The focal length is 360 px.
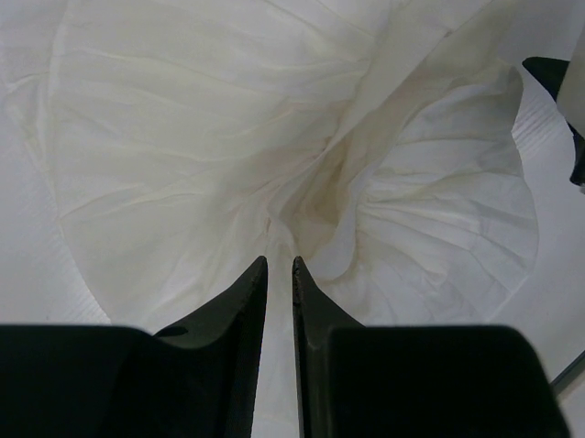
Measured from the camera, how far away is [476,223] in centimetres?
27.3

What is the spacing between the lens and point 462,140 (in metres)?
0.26

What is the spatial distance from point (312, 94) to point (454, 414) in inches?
9.40

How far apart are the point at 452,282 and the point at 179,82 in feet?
0.80

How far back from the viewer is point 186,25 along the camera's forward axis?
0.23 m

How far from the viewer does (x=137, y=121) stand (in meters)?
0.23

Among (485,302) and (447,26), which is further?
(485,302)

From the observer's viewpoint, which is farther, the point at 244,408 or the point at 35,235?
the point at 35,235

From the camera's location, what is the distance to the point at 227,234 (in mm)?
251

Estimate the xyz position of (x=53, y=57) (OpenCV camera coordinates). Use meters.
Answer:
(-0.150, -0.102, 0.225)

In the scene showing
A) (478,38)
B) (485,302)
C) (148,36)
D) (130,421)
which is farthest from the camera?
(485,302)

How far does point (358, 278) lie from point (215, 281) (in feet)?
0.34

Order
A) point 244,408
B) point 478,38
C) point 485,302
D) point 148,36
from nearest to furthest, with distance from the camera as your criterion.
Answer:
point 244,408 < point 148,36 < point 478,38 < point 485,302

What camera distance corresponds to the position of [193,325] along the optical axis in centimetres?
7.9

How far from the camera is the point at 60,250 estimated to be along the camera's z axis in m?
0.24

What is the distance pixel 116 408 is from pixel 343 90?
0.25m

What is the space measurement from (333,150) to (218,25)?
0.11m

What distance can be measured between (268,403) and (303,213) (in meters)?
0.15

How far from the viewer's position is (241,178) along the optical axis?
246 mm

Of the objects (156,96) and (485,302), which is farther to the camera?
(485,302)

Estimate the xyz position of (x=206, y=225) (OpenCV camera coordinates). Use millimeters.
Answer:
(-59, 5, 248)

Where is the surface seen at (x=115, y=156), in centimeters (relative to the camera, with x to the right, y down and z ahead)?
(-11.7, -4.1, 23.6)

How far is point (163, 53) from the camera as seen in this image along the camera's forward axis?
233 millimetres
